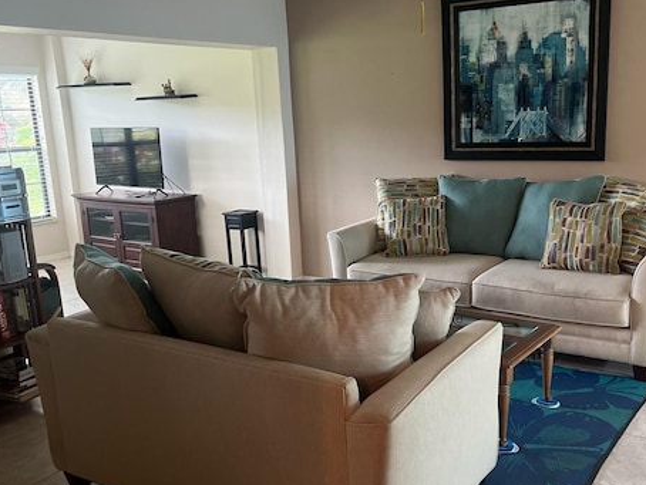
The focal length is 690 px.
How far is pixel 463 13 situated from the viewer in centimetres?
451

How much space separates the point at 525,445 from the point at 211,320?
1.51m

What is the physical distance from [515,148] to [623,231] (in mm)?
1003

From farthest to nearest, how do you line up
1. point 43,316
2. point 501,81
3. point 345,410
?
point 501,81 > point 43,316 > point 345,410

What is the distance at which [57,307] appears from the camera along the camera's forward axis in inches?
156

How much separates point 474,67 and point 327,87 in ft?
3.93

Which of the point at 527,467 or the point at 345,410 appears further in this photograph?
the point at 527,467

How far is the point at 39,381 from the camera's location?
104 inches

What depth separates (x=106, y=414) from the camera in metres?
2.41

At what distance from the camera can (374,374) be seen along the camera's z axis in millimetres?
1995

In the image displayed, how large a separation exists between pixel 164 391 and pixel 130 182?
4453 mm

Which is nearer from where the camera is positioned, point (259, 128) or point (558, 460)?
point (558, 460)

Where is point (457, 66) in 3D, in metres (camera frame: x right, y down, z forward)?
(0.90, -1.17, 4.60)

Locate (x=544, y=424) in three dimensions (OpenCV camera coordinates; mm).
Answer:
(994, 818, 3031)

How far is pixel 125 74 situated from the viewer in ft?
21.2

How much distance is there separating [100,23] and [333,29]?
70.4 inches

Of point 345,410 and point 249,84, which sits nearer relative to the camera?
point 345,410

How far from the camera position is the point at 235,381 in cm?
199

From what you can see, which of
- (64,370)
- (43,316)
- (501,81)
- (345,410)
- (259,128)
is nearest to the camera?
(345,410)

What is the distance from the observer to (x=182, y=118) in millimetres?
6189

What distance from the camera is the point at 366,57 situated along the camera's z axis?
5020 mm

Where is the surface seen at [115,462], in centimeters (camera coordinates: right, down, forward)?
(-73, 78, 245)

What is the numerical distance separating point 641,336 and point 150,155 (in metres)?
4.40
